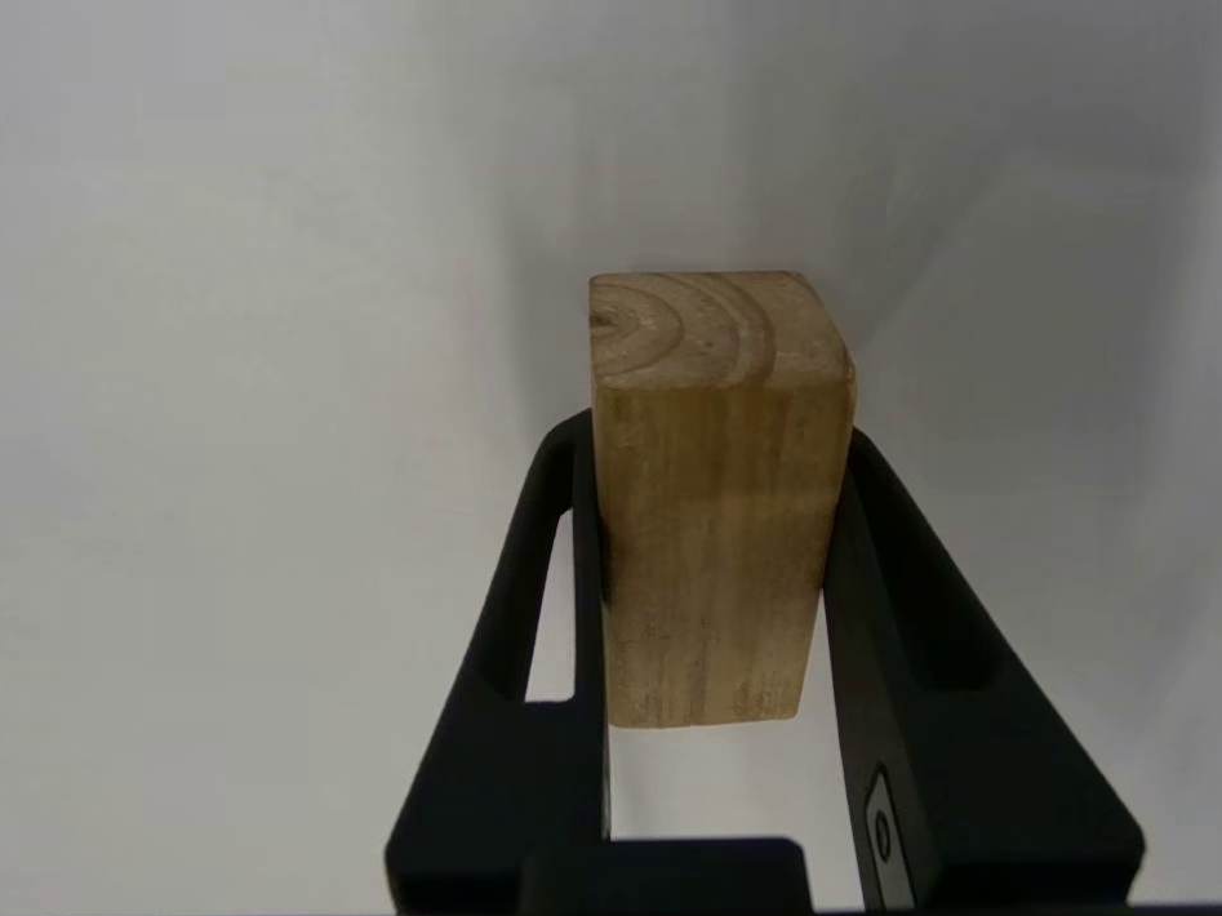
How much is the width of the light-wood block? (in inches) Close to 1.1 inches.
How far into the scene is the light-wood block, counting from the camera? (in inches) Its depth is about 3.9 inches.
I'm curious how long the light-wood block is. (in inches) 2.5 inches, roughly.
